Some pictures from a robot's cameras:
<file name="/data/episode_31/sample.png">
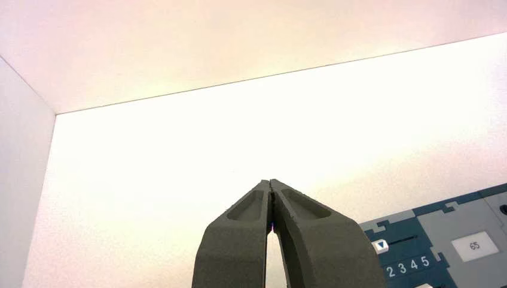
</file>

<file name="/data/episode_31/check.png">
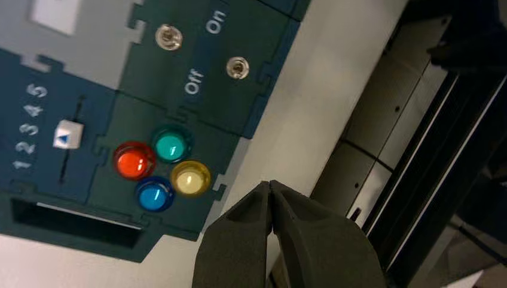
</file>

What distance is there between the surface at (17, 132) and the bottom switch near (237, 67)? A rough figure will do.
About 173 millimetres.
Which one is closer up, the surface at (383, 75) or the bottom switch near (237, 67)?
The bottom switch near (237, 67).
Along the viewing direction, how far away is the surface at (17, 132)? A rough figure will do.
About 193 millimetres.
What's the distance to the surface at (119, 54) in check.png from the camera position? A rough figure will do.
About 188 millimetres.
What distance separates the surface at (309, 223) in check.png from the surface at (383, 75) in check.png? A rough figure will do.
About 381 millimetres.
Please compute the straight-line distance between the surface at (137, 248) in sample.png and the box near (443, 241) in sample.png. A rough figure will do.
About 401 millimetres.
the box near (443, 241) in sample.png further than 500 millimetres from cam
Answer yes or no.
No.
